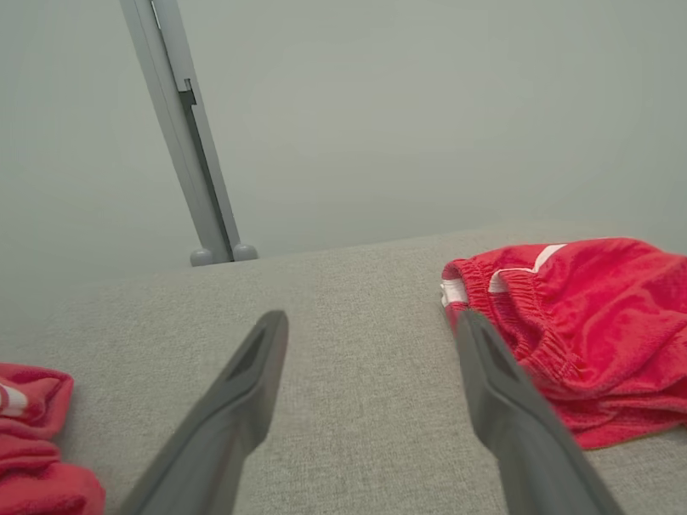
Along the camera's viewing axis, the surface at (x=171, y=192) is 70 cm out.
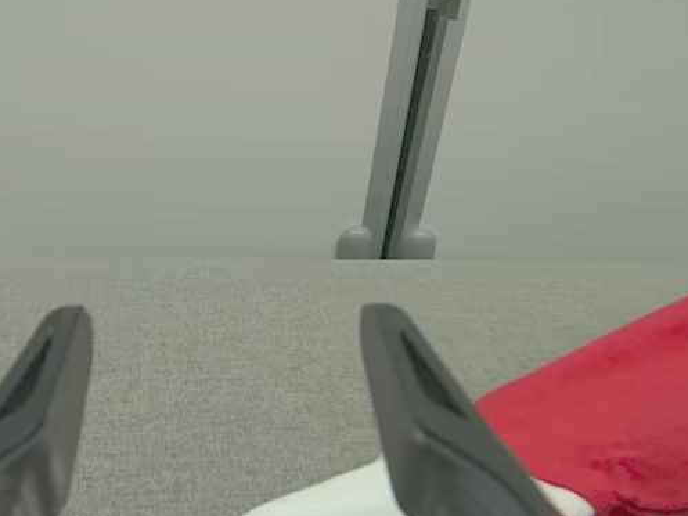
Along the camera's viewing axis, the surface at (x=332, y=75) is 71 cm out.
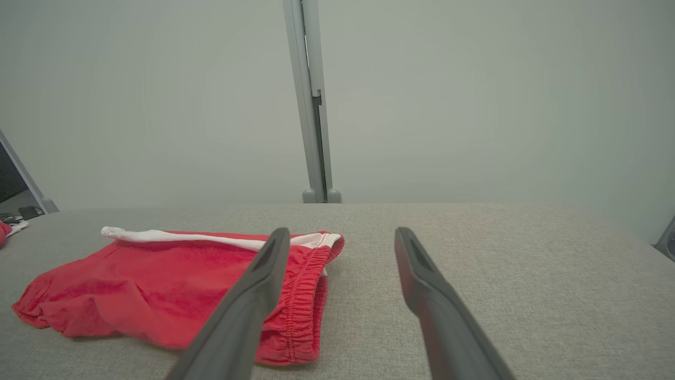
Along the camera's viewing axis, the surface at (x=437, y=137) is 65 cm out.
